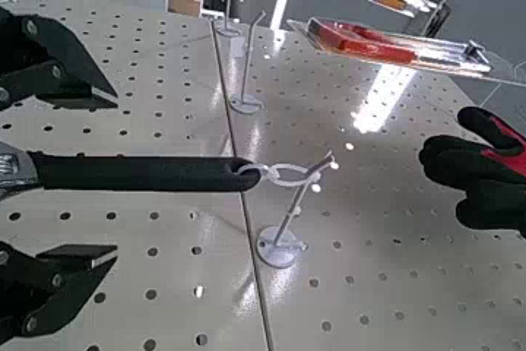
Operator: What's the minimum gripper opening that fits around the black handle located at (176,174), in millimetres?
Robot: 16 millimetres.
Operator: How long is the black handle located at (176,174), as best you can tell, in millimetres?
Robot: 96 millimetres.
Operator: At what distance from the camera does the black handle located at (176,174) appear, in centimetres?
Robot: 14.3 centimetres.
